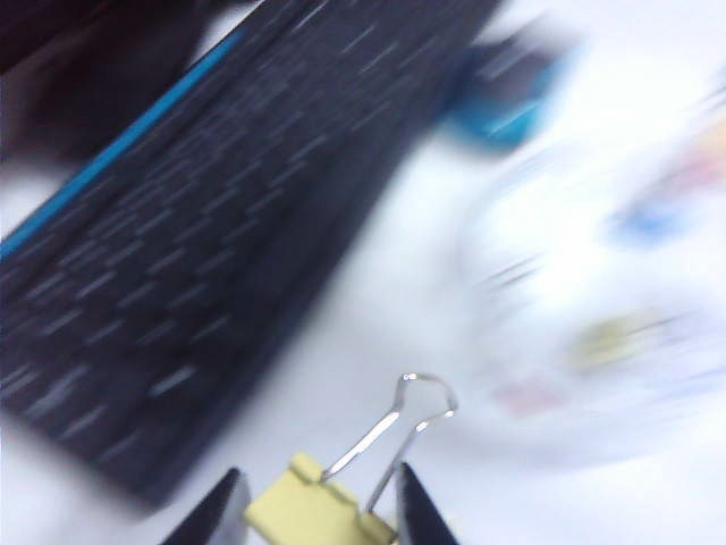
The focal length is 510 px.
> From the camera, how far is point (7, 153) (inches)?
12.1 inches
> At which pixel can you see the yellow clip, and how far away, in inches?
(312, 513), 3.9 inches
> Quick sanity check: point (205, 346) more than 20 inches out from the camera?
no
